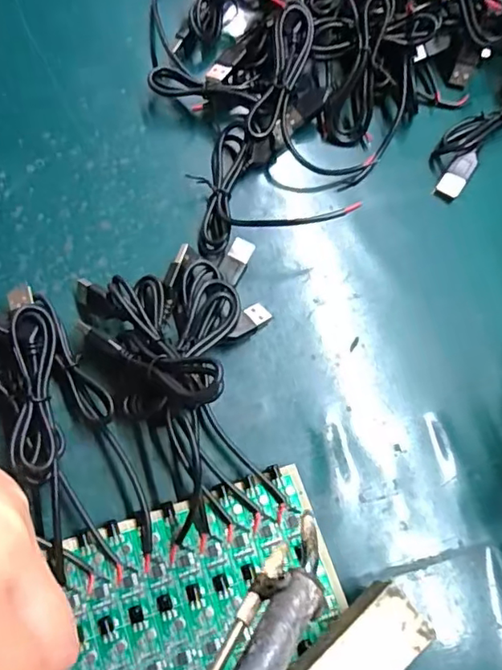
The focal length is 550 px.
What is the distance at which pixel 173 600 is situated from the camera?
0.247m

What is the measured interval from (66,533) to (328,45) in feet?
1.008

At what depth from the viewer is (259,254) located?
0.311 metres

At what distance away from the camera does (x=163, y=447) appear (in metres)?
0.281

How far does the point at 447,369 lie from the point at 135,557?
0.189m

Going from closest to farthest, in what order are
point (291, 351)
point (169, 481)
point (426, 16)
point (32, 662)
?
point (32, 662) → point (169, 481) → point (291, 351) → point (426, 16)

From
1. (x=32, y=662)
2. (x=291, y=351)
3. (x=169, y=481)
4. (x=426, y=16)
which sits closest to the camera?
(x=32, y=662)

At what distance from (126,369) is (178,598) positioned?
110 millimetres

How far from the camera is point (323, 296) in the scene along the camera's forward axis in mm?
313

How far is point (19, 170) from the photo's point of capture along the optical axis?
30.6 cm

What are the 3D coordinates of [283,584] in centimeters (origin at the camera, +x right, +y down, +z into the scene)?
(0.9, 7.7, 17.3)

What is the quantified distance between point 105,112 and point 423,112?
0.657 feet

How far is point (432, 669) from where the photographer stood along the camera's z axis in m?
0.264

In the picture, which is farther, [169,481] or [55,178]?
[55,178]

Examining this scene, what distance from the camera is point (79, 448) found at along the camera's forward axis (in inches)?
10.58

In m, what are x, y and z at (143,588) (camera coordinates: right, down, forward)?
(-0.050, 0.115, 0.246)

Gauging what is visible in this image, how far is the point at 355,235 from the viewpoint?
32.8cm

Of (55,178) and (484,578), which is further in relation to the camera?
(55,178)

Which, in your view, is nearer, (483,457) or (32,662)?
(32,662)

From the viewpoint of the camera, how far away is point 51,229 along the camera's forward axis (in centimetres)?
30.0

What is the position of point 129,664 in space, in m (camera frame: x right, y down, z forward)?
(-0.054, 0.144, 0.236)

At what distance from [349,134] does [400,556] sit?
9.38 inches

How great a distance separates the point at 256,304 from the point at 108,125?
0.145 m
